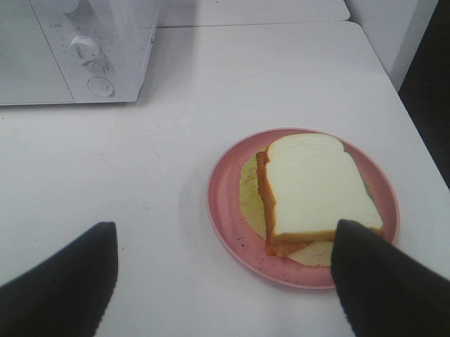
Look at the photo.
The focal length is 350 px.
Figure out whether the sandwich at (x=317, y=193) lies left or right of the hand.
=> right
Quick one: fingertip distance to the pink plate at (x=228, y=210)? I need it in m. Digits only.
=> 0.287
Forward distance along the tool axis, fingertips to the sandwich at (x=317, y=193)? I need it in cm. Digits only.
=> 22.3
